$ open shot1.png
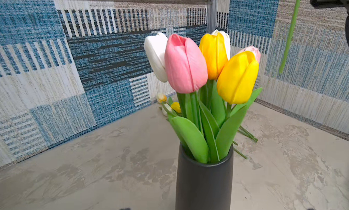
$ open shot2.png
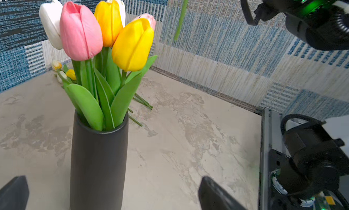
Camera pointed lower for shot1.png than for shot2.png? No.
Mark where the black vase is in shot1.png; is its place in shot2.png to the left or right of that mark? Left.
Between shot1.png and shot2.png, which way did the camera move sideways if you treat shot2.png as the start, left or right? Left.
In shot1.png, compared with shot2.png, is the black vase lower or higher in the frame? Lower.
